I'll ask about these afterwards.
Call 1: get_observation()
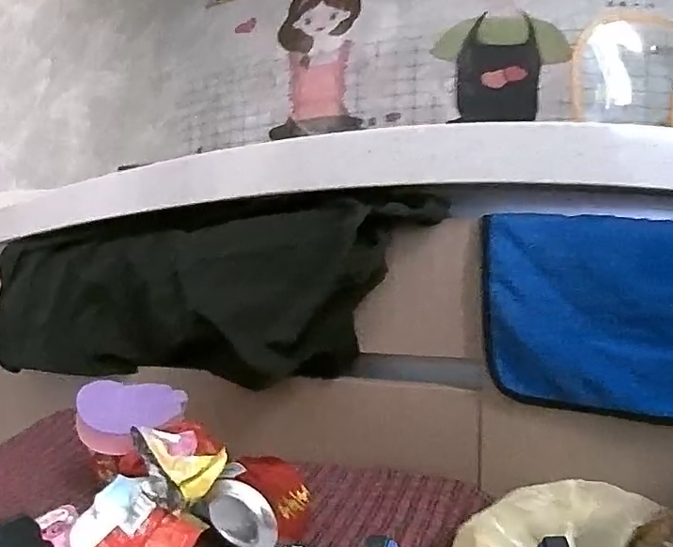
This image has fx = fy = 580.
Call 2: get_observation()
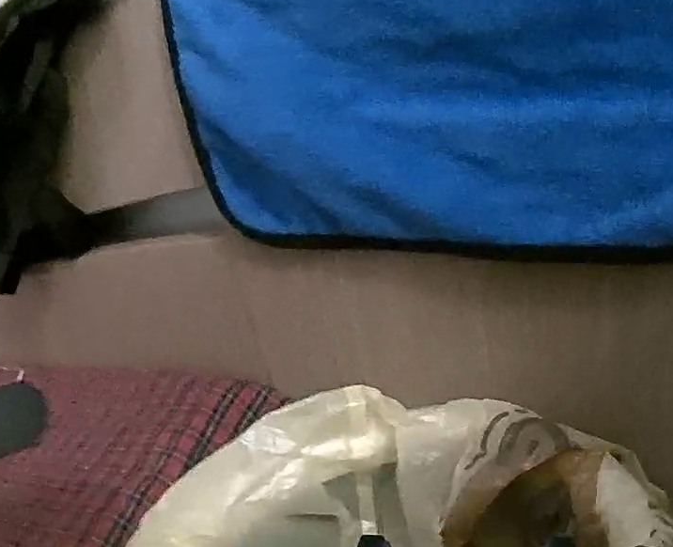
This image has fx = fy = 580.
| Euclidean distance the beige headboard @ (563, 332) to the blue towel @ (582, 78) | 4.5 in |
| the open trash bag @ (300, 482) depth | 10.2 in |
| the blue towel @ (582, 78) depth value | 7.4 in |
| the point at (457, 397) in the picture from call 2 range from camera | 11.2 in |
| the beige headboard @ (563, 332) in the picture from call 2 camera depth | 9.6 in |
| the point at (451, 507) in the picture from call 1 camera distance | 18.5 in |
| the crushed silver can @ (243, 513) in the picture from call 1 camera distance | 14.9 in |
